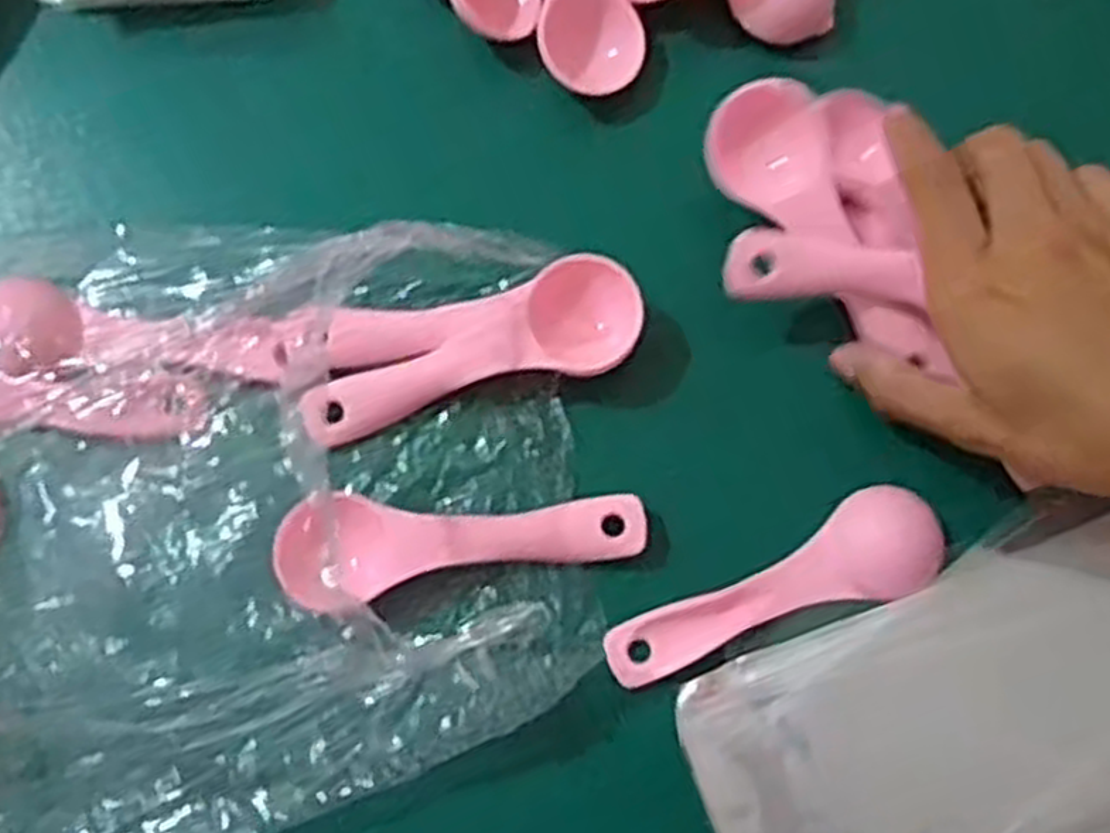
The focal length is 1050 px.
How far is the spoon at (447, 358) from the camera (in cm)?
33.5
